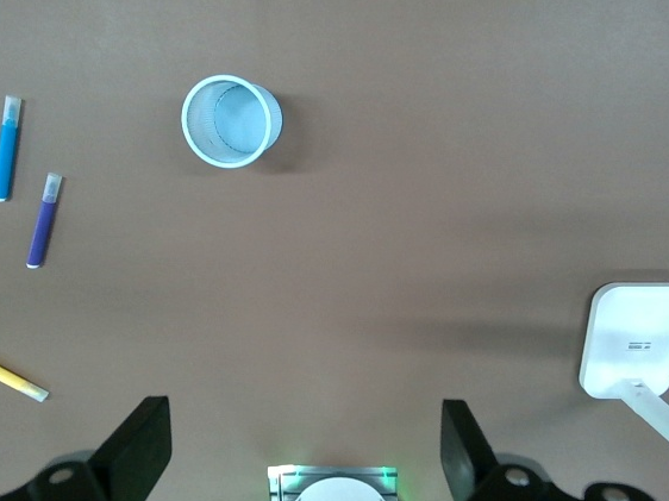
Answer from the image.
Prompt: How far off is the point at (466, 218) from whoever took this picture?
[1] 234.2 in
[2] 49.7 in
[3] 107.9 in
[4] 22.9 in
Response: [4]

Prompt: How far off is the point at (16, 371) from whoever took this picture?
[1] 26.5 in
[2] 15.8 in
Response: [1]

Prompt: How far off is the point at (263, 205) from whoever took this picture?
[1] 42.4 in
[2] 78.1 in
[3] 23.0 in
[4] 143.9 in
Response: [3]

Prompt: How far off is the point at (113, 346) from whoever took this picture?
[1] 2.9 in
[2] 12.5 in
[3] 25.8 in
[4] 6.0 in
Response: [3]

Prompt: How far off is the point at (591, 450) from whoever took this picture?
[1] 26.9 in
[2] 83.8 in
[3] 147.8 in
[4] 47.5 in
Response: [1]

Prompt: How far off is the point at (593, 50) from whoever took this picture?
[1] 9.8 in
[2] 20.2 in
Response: [2]

